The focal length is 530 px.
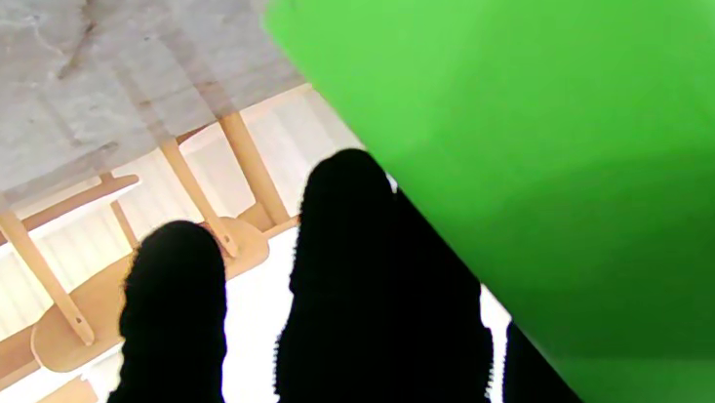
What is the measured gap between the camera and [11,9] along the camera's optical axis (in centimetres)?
20.7

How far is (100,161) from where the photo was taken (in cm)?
42.4

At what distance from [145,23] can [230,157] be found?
216mm

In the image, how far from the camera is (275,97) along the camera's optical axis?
0.500 metres

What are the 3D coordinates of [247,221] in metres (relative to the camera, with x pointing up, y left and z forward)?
(-0.018, 0.088, 0.452)

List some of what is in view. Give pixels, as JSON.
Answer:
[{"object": "blade", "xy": [602, 133]}]

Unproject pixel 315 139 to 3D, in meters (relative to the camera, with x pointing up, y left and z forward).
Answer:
(0.055, 0.035, 0.493)

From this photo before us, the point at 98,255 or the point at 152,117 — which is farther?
the point at 98,255

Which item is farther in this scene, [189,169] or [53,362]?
[189,169]

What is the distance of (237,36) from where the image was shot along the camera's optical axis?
12.99 inches

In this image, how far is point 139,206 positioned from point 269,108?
0.136 m

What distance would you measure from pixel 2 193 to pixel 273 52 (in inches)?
7.82

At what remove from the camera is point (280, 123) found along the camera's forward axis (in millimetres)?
492

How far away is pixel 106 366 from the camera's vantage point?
15.82 inches

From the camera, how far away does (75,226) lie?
17.34 inches

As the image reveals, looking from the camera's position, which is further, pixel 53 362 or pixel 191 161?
pixel 191 161

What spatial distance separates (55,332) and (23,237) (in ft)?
0.253

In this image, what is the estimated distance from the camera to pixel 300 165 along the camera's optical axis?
481 millimetres
